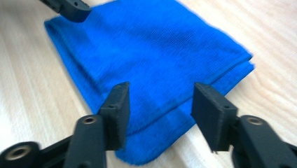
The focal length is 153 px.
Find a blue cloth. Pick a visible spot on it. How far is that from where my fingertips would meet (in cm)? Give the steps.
Where the fingertips would meet: pixel (160, 92), depth ≈ 11.2 cm
Blue cloth: pixel (154, 52), depth ≈ 14.9 cm
Ahead = object depth - fingertip depth = 14.9 - 11.2 = 3.7 cm
Right of the fingertips ≈ -0.3 cm
Down from the fingertips ≈ -3.7 cm
Distance = sqrt(ahead^2 + right^2 + down^2) = sqrt(3.7^2 + (-0.3)^2 + (-3.7)^2) = 5.2 cm
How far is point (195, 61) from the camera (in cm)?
14.1
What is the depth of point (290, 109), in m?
0.14
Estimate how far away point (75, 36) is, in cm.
15.8
